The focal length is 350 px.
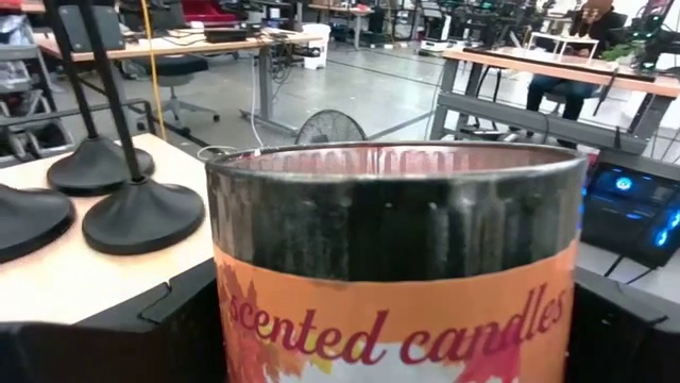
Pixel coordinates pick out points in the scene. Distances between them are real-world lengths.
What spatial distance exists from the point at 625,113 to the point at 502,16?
108.0 centimetres

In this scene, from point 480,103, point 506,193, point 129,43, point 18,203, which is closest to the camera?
point 506,193

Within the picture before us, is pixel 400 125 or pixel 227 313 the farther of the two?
pixel 400 125

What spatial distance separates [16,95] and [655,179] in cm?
312.6

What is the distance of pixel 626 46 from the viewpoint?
2.054m

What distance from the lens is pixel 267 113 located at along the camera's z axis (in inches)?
119.26

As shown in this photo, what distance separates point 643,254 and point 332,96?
9.979ft

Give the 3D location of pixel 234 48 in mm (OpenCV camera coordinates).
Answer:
(-719, -974, 2283)

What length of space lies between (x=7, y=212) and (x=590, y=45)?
8.726 ft

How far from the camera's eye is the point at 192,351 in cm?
6.9

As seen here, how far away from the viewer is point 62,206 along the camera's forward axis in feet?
0.693

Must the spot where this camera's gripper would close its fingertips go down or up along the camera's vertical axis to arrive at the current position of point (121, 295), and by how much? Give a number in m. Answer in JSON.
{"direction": "down", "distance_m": 0.031}

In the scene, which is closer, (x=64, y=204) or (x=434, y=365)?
(x=434, y=365)

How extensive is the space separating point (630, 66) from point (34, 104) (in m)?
3.247

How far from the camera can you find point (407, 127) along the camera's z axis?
10.557 ft

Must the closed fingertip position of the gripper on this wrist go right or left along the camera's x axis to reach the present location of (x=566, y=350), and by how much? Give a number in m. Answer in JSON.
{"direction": "right", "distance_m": 0.035}

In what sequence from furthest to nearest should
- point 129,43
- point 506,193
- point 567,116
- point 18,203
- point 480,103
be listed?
1. point 567,116
2. point 480,103
3. point 129,43
4. point 18,203
5. point 506,193

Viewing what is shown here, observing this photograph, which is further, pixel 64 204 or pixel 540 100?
pixel 540 100

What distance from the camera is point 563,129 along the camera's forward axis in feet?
6.732

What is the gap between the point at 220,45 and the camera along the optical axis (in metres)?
2.211

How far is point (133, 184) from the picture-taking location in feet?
0.673

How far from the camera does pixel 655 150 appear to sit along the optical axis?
211.6 cm

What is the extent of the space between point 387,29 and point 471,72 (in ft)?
12.515

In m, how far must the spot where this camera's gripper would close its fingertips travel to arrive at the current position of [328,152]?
0.035

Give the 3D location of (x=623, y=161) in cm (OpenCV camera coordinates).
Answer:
(146.5, -17.3, 177.2)

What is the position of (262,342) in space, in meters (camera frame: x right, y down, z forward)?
(-0.014, 0.026, 0.060)

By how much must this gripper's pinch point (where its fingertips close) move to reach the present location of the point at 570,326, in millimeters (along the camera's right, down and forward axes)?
(37, 9, -38)
